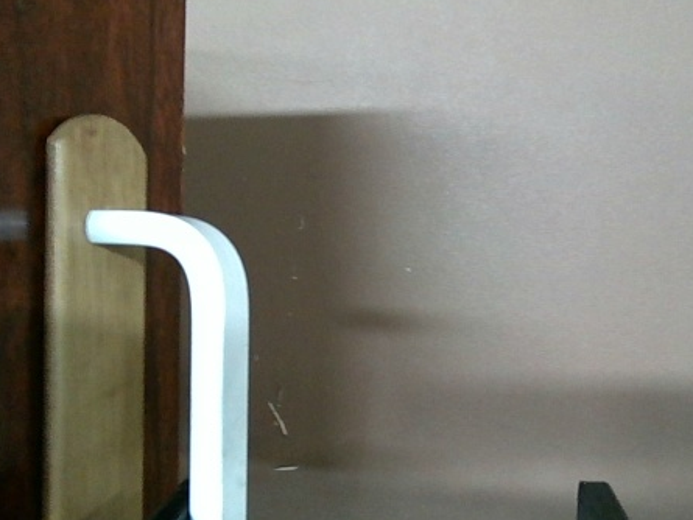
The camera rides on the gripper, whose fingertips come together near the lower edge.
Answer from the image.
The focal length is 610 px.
shift to point the jaws at the handle bar @ <220, 400> = 3 centimeters to the left, 4 centimeters up.
